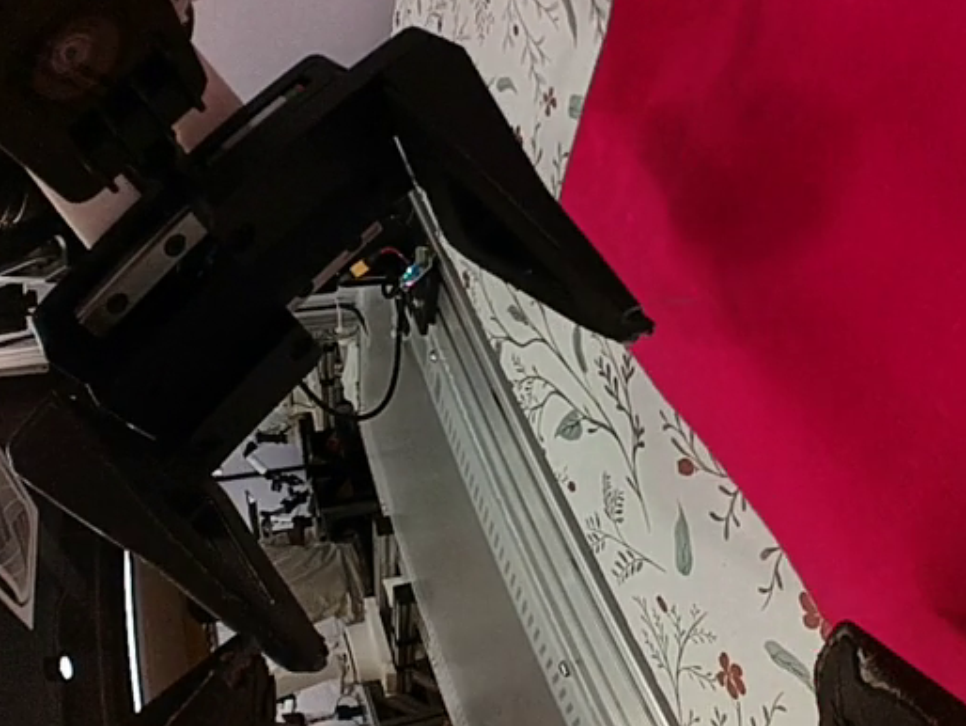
| forward TCP travel left to the red cloth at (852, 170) | 75 mm |
| offset from gripper axis to the red cloth | right: 73 mm, up: 67 mm |
